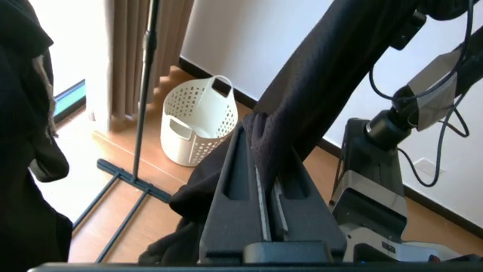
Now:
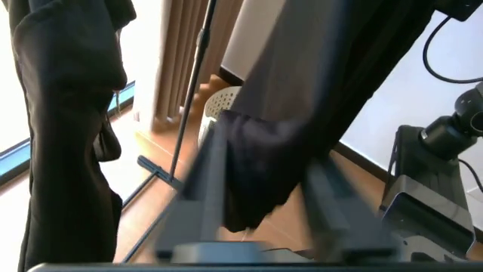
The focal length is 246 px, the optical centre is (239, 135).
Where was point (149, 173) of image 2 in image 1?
[111, 176]
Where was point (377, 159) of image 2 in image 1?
[337, 141]
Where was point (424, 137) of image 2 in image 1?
[368, 130]
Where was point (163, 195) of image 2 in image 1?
[127, 197]
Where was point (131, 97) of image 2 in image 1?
[83, 97]
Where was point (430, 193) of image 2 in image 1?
[372, 185]
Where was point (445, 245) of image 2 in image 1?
[384, 232]
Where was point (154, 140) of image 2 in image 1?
[113, 141]
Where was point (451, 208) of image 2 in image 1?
[390, 197]
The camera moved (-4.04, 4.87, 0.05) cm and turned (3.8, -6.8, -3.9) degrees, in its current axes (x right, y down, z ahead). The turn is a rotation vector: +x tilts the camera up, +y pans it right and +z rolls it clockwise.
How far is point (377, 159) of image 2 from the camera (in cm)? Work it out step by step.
In image 1: (337, 141)
Lens distortion: small
With the camera's turn undone = (337, 141) rotated by (-3.8, 6.8, 3.9) degrees = (372, 166)
Disparity in y = 166 - 159 = 7 px, too small to triangulate
Depth by eye ≈ 169.5 cm
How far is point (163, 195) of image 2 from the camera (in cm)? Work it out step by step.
In image 1: (127, 197)
Lens distortion: small
With the camera's turn undone = (127, 197) rotated by (-3.8, 6.8, 3.9) degrees = (155, 205)
Disparity in y = 205 - 195 = 10 px
Pixels from centre = 205 - 135 = 70 px
Depth = (focal length · move down - pixels from centre · move ahead) / disparity = (246 · 4.87 - 70 · 0.05) / 10 = (1198.02 - 3.5) / 10 = 1194.52 / 10 = 119.5 cm
